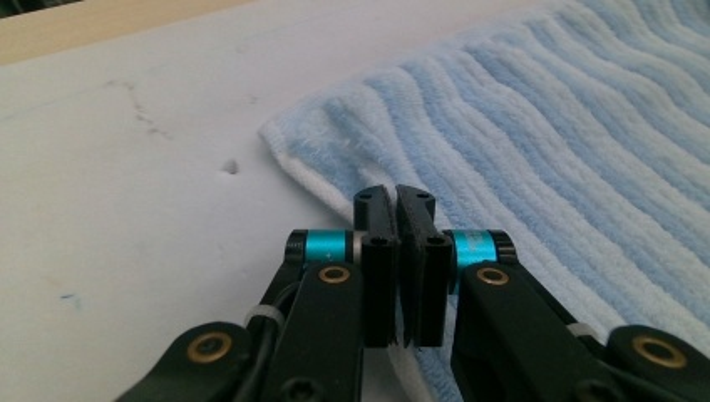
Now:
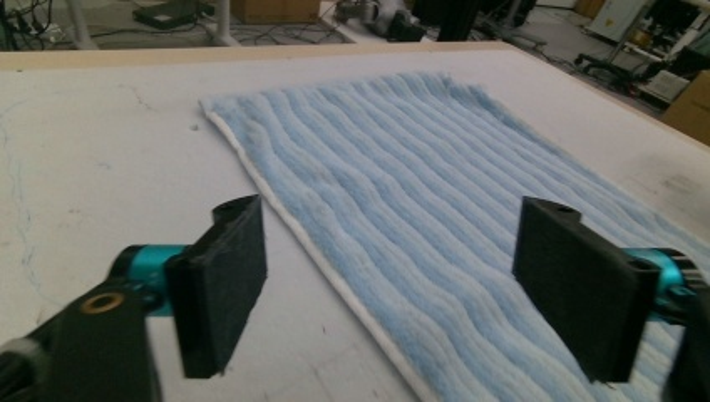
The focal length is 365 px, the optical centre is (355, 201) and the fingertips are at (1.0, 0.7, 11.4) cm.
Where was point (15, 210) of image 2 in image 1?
out of view
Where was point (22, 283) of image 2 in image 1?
out of view
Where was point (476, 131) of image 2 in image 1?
out of view
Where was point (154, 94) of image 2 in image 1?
[164, 94]
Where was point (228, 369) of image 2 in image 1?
out of view
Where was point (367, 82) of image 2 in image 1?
[554, 17]
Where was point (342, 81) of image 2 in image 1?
[507, 21]
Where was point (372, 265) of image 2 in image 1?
out of view
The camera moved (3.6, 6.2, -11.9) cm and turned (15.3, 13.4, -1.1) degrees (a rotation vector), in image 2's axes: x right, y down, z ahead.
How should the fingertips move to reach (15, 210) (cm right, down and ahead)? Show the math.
In image 1: out of view, so can't triangulate
Depth by eye: about 16.1 cm
Right of the camera = (x - centre x) * depth / focal length = (15 - 355) * 16.1 / 365 = -15.0 cm
Down from the camera = (y - centre y) * depth / focal length = (210 - 201) * 16.1 / 365 = 0.4 cm
Offset = (right, down, depth) - fingertips = (-15.0, 0.4, 16.1) - (1.0, 0.7, 11.4) = (-16.0, -0.3, 4.7) cm
If I closed now, would that point be between the fingertips? no
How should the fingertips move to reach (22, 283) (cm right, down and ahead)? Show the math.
In image 1: out of view, so can't triangulate
Depth by eye: about 13.8 cm
Right of the camera = (x - centre x) * depth / focal length = (22 - 355) * 13.8 / 365 = -12.6 cm
Down from the camera = (y - centre y) * depth / focal length = (283 - 201) * 13.8 / 365 = 3.1 cm
Offset = (right, down, depth) - fingertips = (-12.6, 3.1, 13.8) - (1.0, 0.7, 11.4) = (-13.6, 2.4, 2.4) cm
If I closed now, would that point be between the fingertips? no
